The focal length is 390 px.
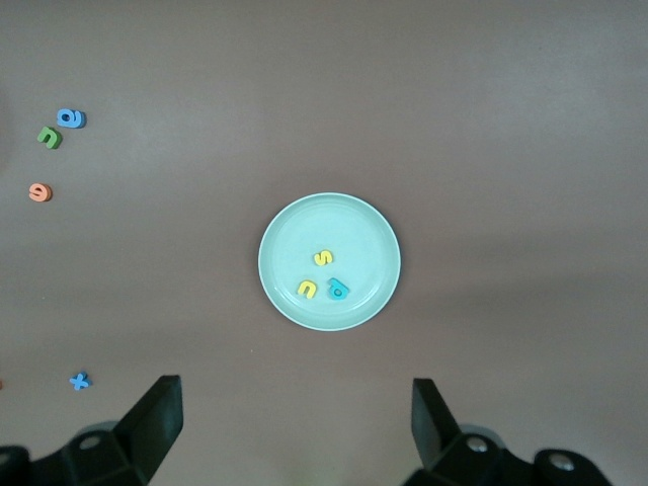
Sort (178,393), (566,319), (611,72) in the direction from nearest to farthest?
(178,393) → (611,72) → (566,319)

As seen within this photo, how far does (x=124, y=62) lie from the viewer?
0.529 m

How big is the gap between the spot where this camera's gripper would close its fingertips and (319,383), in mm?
469

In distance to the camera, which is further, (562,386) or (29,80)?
(562,386)

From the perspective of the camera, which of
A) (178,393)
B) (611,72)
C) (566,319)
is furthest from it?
(566,319)

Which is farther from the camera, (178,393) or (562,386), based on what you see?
(562,386)

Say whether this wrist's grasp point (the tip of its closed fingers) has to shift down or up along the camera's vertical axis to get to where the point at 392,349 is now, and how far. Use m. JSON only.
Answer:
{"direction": "down", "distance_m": 0.099}

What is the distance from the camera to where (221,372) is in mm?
609

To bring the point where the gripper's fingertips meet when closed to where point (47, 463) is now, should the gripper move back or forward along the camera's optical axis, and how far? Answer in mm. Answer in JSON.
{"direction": "back", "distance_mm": 59}

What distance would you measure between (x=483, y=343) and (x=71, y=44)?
2.366 ft

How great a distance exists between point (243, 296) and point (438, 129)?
0.367m

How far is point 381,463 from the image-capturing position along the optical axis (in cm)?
62.9

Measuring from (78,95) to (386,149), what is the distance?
0.433m

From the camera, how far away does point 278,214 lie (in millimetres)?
533

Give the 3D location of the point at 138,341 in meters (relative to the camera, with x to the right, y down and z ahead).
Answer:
(-0.292, 0.150, 0.603)

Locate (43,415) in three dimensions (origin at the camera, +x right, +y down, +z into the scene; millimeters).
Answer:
(-461, 278, 631)

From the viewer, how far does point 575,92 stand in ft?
1.709

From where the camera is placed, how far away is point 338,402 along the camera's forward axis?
0.611 metres

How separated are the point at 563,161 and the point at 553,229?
0.095 metres

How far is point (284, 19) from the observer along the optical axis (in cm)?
51.4

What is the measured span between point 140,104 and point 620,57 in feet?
2.125

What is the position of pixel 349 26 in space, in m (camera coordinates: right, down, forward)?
(0.031, -0.288, 0.514)

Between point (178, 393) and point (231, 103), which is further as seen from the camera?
point (231, 103)

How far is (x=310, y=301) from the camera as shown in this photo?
1.887ft

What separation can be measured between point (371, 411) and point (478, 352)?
7.44 inches

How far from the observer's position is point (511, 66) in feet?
1.696

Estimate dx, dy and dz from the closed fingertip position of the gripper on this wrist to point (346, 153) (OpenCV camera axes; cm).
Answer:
(3.9, -18.6, 37.9)
